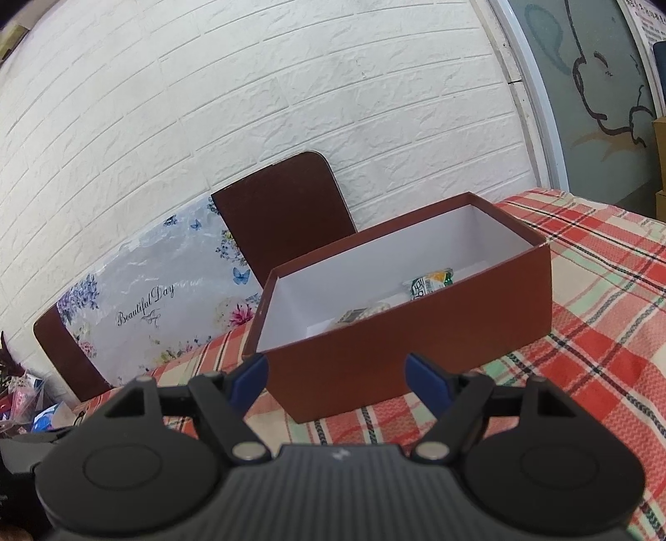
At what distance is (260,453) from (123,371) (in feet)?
2.33

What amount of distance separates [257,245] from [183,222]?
0.14 metres

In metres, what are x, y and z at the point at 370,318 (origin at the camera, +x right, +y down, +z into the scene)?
(0.022, 0.022, 0.226)

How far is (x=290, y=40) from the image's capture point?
0.42 metres

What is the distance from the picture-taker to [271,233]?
1.736 ft

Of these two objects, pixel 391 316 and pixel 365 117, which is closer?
pixel 391 316

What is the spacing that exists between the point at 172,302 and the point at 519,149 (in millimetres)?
809

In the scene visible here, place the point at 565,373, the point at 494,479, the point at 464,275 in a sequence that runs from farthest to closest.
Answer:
1. the point at 464,275
2. the point at 565,373
3. the point at 494,479

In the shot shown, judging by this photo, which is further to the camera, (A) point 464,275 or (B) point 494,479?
(A) point 464,275

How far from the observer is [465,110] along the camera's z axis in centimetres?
52.5

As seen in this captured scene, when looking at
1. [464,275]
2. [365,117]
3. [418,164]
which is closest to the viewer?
[464,275]

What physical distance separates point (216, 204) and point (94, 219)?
0.914ft

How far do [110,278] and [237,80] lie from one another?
0.44 meters

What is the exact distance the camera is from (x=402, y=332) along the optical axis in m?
0.23

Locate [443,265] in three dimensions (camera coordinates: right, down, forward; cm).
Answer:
(13.8, -3.0, 40.1)

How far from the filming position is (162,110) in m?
0.43

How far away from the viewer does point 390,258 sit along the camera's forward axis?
1.298 feet

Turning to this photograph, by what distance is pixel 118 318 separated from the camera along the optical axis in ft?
1.70

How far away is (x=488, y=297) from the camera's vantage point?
22.4 centimetres

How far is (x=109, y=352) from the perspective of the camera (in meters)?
0.54

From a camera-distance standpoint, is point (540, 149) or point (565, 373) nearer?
point (565, 373)

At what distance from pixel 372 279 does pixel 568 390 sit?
0.28m

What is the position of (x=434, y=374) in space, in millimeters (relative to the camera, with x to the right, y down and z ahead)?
(34, 31, 105)
